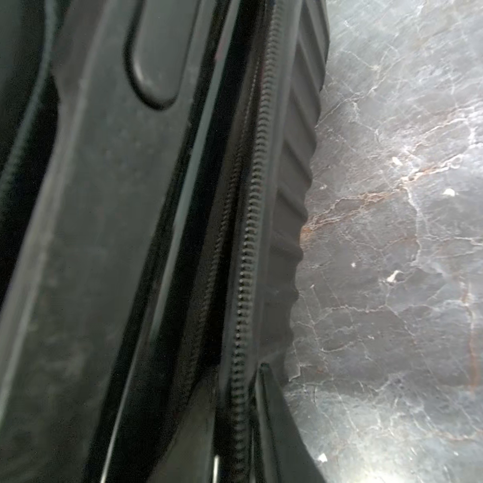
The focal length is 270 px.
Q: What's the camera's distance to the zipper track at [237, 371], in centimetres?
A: 7.1cm
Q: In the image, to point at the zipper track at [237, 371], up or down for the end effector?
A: up
